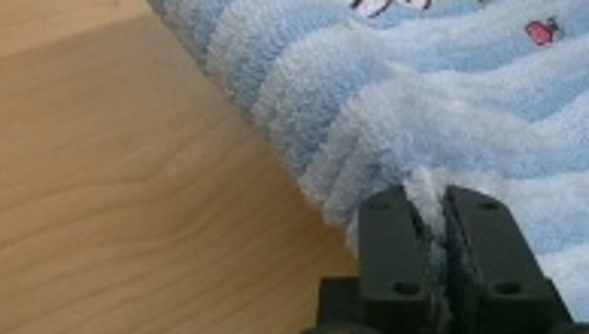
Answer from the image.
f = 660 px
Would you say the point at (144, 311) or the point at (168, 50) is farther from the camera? point at (168, 50)
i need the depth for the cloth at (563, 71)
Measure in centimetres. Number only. 17.9
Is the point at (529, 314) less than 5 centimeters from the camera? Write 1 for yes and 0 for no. 0
